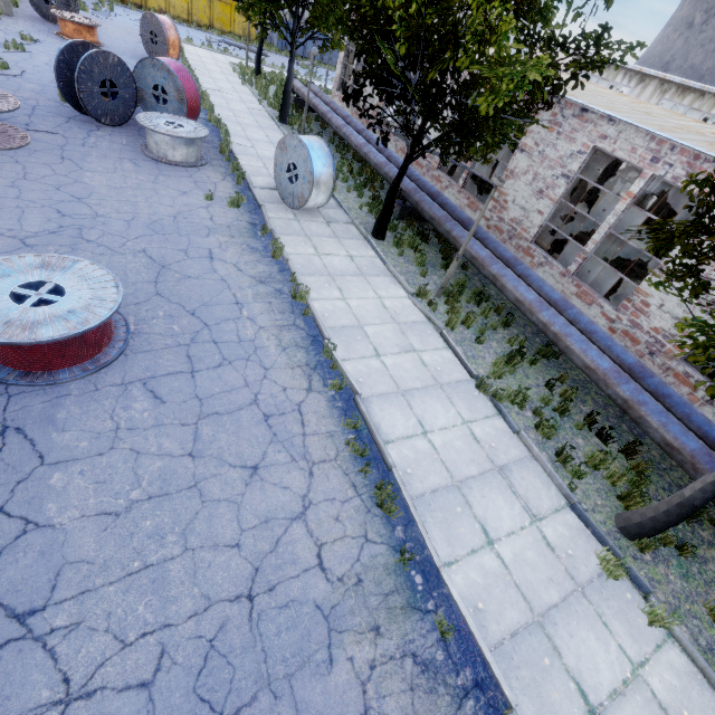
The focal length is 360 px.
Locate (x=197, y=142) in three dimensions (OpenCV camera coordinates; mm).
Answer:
(-5234, -7021, 11672)

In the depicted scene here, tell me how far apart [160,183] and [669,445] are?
45.6 ft

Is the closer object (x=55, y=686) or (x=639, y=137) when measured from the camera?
(x=55, y=686)

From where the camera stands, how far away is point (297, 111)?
20625mm

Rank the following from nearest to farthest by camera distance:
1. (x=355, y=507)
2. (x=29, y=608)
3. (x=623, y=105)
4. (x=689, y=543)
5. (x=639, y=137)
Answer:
(x=29, y=608), (x=355, y=507), (x=689, y=543), (x=639, y=137), (x=623, y=105)

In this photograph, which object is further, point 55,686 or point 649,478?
point 649,478

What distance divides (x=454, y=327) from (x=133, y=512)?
7.56m

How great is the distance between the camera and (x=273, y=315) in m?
7.70

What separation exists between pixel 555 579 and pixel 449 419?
2.92m

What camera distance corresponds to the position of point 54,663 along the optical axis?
3.36 meters

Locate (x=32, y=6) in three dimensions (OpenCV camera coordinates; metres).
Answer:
(-17.12, -18.54, 18.86)

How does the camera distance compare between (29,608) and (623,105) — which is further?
(623,105)

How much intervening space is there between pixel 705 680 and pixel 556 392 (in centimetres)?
519

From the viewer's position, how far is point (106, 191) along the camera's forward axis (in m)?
9.28

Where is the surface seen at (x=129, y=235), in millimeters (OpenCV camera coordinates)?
(-5277, -2826, 8258)

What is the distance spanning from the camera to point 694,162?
857 cm

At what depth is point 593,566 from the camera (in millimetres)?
5648

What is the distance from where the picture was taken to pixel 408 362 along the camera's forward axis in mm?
7879

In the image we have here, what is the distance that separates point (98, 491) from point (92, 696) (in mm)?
2021

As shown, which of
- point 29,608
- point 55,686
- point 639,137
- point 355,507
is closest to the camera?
point 55,686

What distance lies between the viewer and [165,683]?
11.4 feet

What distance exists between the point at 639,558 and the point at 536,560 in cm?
210

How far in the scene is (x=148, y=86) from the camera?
41.6ft
